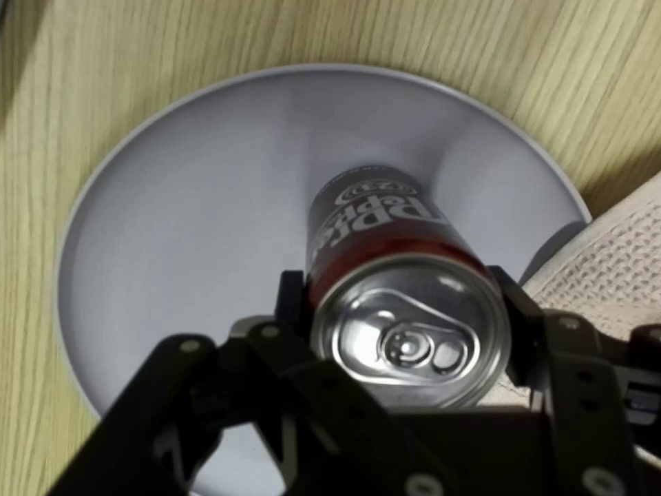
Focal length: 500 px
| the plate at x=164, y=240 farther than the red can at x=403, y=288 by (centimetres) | 10.3 |
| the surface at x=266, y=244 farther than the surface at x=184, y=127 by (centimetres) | 3.3 |
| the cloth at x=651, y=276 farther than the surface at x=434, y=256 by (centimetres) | 7.6 |
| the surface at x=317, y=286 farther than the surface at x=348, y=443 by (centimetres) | 6.6 |
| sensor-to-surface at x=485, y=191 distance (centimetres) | 22.5 |
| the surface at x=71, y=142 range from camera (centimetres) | 22.1 |
